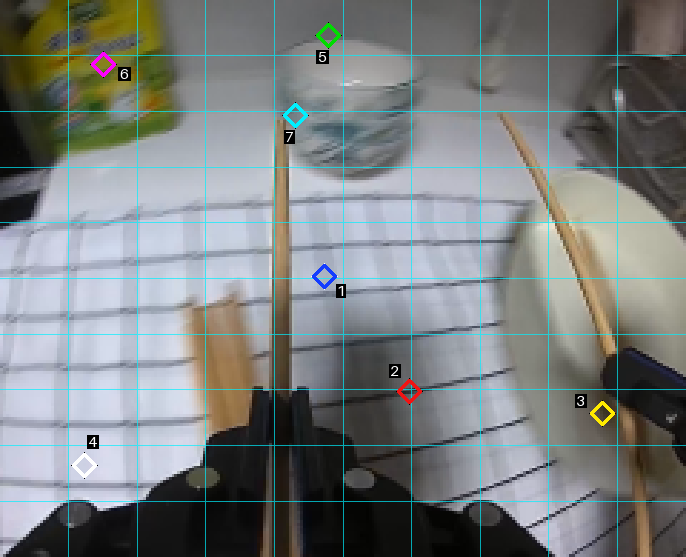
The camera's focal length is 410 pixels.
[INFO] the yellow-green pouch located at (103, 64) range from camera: 0.281 m.
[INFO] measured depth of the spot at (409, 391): 0.262 m.
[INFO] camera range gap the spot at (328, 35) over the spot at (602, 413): 0.166 m.
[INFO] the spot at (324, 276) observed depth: 0.294 m.
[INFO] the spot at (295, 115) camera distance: 0.296 m.
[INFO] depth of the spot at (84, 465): 0.187 m.
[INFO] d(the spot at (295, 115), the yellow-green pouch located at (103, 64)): 0.184 m.
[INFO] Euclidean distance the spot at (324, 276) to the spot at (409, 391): 0.101 m.
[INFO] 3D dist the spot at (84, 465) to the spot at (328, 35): 0.416 m.
